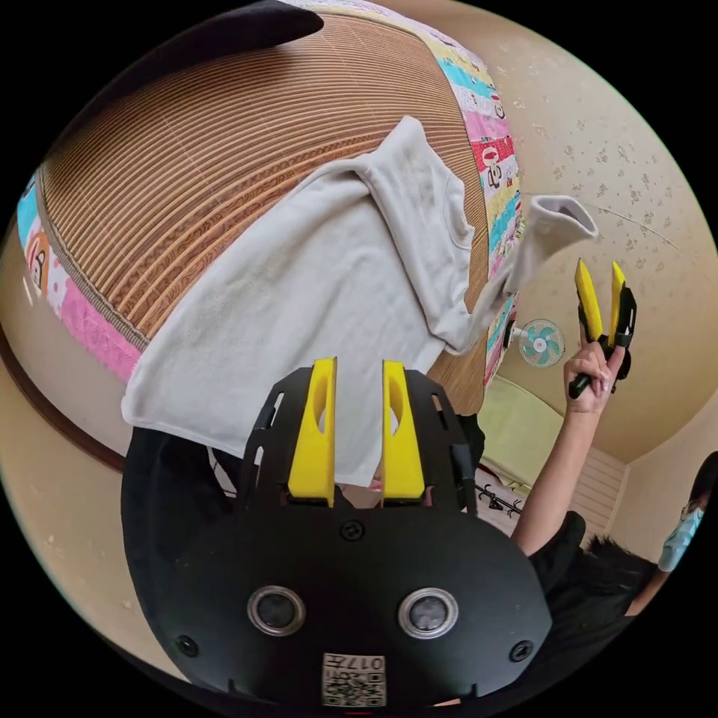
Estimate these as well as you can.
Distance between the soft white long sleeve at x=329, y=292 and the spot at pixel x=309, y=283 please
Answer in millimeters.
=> approx 30mm
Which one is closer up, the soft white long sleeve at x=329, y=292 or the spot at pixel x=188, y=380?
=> The spot at pixel x=188, y=380 is nearer.
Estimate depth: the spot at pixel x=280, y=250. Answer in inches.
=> 7.1in or so.
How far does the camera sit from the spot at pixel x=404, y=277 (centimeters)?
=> 33.9cm from the camera.
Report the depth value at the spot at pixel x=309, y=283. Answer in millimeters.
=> It's 222mm away.
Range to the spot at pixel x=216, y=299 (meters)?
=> 0.156m or so.
